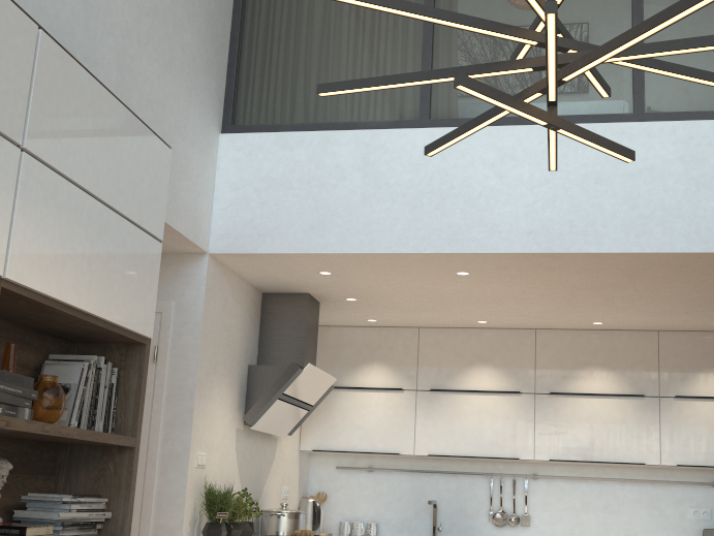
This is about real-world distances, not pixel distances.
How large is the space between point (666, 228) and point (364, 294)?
2019 mm

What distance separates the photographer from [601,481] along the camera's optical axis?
6.58m

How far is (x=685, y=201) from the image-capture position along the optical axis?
457 cm

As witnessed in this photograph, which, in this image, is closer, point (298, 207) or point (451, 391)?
point (298, 207)

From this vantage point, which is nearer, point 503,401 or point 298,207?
point 298,207

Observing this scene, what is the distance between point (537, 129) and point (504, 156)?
22 centimetres

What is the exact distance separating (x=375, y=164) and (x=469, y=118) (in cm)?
56

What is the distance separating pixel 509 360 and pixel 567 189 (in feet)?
7.20

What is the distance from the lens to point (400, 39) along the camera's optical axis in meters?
5.18

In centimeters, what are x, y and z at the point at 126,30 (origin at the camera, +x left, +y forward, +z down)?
(102, 411, -105)

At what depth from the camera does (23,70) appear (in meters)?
2.72

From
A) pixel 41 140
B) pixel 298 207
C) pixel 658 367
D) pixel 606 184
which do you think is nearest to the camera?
pixel 41 140

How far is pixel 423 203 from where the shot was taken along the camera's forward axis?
4.86m

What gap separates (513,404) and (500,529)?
3.10 ft

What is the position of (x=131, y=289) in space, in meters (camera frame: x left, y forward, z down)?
(0.83, 3.39, 0.08)

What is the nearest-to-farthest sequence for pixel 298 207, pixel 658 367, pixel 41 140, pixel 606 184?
pixel 41 140
pixel 606 184
pixel 298 207
pixel 658 367

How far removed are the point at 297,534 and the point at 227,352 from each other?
3.69 ft

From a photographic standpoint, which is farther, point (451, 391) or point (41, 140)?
point (451, 391)

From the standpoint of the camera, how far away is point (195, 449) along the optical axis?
486cm

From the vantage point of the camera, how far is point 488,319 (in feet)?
21.0

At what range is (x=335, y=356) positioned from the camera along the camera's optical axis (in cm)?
691

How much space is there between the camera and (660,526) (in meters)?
6.42

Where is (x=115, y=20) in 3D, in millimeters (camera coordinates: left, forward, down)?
(1040, 4009, -1067)
